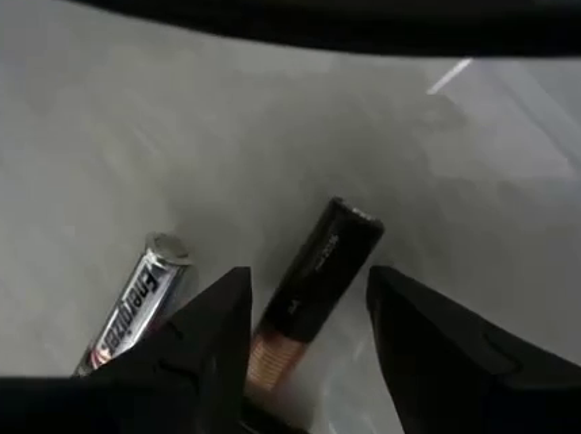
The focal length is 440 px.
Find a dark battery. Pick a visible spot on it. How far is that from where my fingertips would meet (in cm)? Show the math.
Where the fingertips would meet: at (307, 287), depth ≈ 11.0 cm
Dark battery: at (321, 268), depth ≈ 9.2 cm
Ahead = object depth - fingertip depth = 9.2 - 11.0 = -1.8 cm
Right of the fingertips ≈ 0.1 cm
Down from the fingertips ≈ -0.7 cm
Distance = sqrt(ahead^2 + right^2 + down^2) = sqrt((-1.8)^2 + 0.1^2 + (-0.7)^2) = 1.9 cm
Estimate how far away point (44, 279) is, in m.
0.12
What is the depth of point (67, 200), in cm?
11.4
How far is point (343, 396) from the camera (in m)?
0.11
